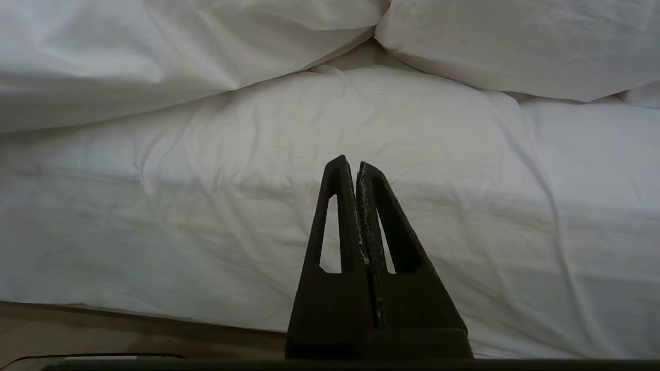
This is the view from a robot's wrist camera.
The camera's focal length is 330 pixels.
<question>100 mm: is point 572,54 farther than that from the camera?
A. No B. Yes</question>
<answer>B</answer>
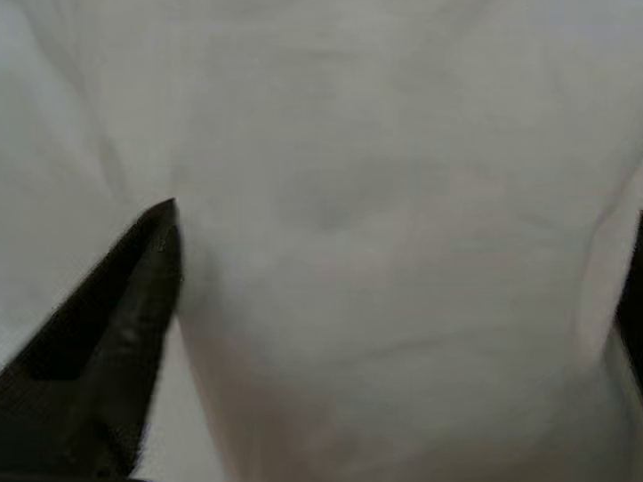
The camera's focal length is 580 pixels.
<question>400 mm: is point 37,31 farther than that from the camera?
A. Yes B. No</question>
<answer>B</answer>
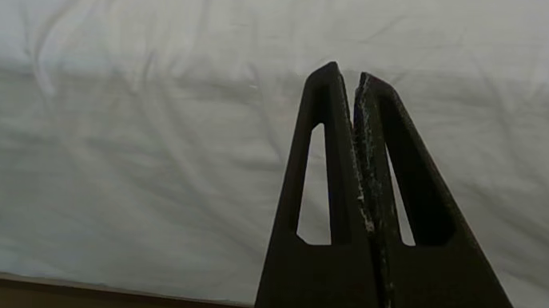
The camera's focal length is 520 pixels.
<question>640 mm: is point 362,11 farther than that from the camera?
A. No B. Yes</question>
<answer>A</answer>
